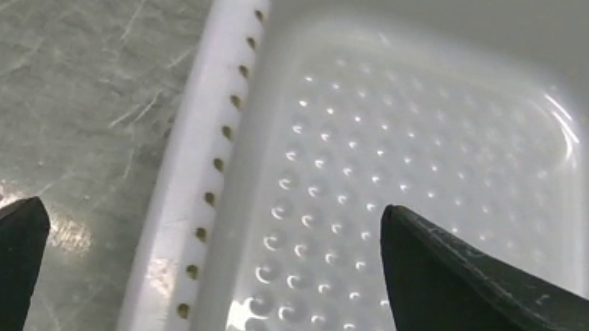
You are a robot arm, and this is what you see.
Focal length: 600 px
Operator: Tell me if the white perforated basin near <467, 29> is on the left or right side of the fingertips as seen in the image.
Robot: right
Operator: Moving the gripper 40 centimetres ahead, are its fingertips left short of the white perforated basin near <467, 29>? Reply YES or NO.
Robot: NO
